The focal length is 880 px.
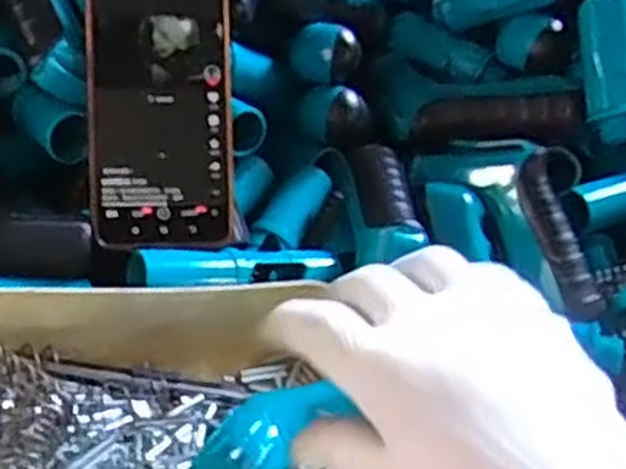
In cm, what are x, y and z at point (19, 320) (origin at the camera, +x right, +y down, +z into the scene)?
(-14.8, 4.3, 42.4)

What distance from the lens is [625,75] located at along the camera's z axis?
0.551 meters

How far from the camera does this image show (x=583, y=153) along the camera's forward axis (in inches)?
24.52

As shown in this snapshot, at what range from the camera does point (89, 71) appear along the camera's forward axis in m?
0.449

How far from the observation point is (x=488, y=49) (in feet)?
2.024

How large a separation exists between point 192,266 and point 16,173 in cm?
12.6

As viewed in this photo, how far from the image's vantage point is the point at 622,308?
1.781ft

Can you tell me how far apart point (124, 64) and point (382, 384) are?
0.241 m

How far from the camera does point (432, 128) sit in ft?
1.901

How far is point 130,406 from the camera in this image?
0.434m

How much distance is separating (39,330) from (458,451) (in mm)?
230

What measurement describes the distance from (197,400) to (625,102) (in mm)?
299

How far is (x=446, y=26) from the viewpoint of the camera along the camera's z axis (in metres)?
0.616

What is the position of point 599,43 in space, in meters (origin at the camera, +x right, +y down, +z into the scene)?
(0.159, -0.109, 0.555)

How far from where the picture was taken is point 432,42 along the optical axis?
2.036 feet

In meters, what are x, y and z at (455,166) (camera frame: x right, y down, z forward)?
(0.082, -0.041, 0.566)

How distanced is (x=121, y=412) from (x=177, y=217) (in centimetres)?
10.6

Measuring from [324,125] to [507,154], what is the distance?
0.350 ft
